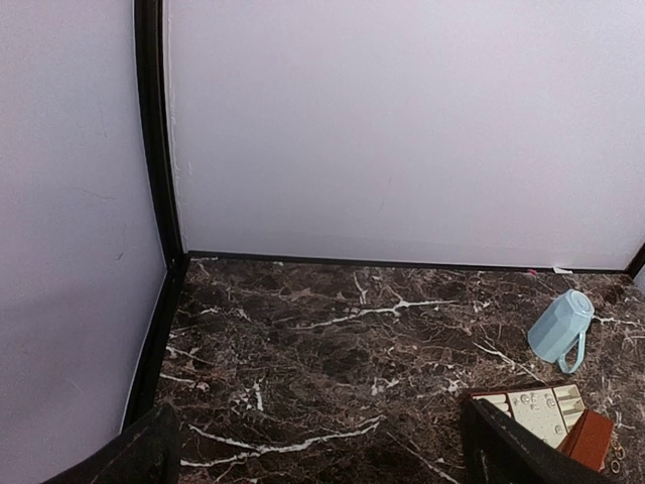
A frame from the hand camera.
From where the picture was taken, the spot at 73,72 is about 24 centimetres away.
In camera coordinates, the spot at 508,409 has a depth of 38 centimetres.
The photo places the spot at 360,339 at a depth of 48 centimetres.
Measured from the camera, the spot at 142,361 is 45 centimetres away.
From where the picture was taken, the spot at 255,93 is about 44 centimetres away.
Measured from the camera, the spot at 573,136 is 48 centimetres away.
